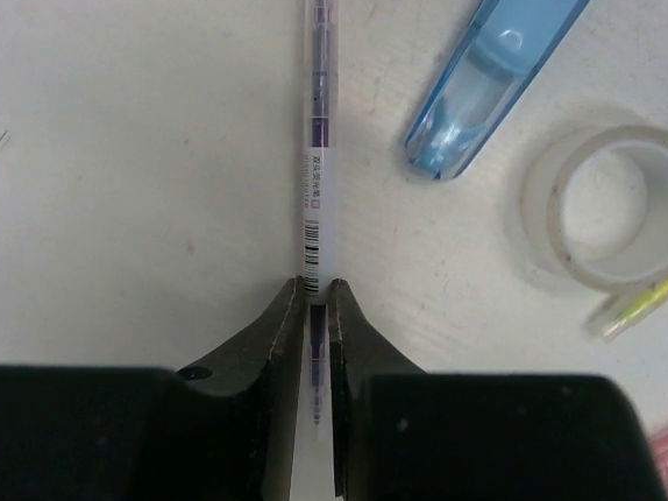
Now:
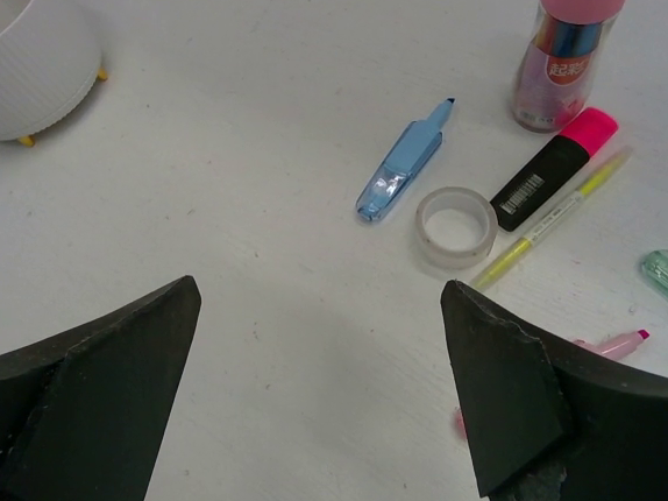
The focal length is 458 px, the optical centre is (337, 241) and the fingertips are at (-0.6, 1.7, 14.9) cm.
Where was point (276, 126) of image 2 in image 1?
out of view
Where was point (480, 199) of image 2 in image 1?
out of view
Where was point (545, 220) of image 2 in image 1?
out of view
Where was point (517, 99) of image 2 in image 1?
out of view
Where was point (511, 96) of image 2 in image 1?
out of view
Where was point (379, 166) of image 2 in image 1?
[463, 31]
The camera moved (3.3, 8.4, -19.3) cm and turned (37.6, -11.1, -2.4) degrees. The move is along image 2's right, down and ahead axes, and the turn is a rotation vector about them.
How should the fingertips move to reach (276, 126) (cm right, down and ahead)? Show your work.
Match in image 1: out of view, so can't triangulate
Depth by eye: about 36.5 cm
Right of the camera = (x - centre x) * depth / focal length = (276 - 337) * 36.5 / 458 = -4.9 cm
Down from the camera = (y - centre y) * depth / focal length = (126 - 241) * 36.5 / 458 = -9.2 cm
Offset = (right, down, depth) - fingertips = (-4.9, -9.2, 36.5) - (-0.6, 1.7, 14.9) = (-4.3, -10.9, 21.6) cm
Is that point where the fingertips would close? no
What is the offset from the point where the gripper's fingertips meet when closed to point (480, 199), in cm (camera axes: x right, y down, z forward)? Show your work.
Match in image 1: out of view, so can't triangulate
Depth by eye: about 28.7 cm
Right of the camera = (x - centre x) * depth / focal length = (480 - 337) * 28.7 / 458 = 9.0 cm
Down from the camera = (y - centre y) * depth / focal length = (199 - 241) * 28.7 / 458 = -2.6 cm
Offset = (right, down, depth) - fingertips = (9.0, -2.6, 28.7) - (-0.6, 1.7, 14.9) = (9.6, -4.3, 13.8) cm
Is that point where the fingertips would close? no
